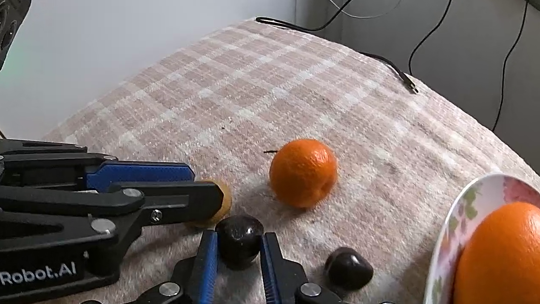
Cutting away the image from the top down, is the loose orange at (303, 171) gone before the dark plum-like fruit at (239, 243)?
yes
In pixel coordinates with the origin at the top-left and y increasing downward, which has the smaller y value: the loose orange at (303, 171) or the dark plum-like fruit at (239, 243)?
the loose orange
